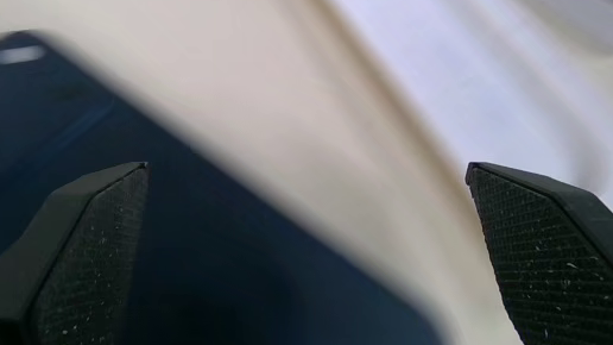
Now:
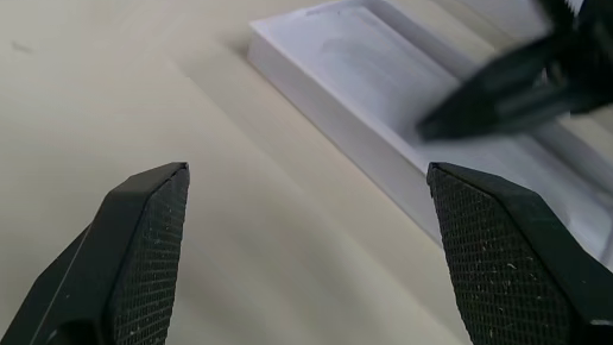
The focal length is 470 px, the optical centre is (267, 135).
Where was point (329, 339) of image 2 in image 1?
[423, 132]
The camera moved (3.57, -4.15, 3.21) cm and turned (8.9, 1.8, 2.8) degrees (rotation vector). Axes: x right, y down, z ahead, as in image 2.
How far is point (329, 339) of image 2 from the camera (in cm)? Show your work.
Match in image 1: (423, 132)
Lens distortion: small
Corrected for the turn = (423, 132) rotated by (-8.9, -1.8, -2.8) degrees = (410, 198)
Shift in y = 198 - 339 = -141 px
Pixels from centre = 198 - 135 = 63 px
Depth = (focal length · move down - pixels from centre · move ahead) / shift = (470 · (-4.15) - 63 · 3.21) / (-141) = (-1950.5 - 202.23) / (-141) = -2152.73 / (-141) = 15.3 cm
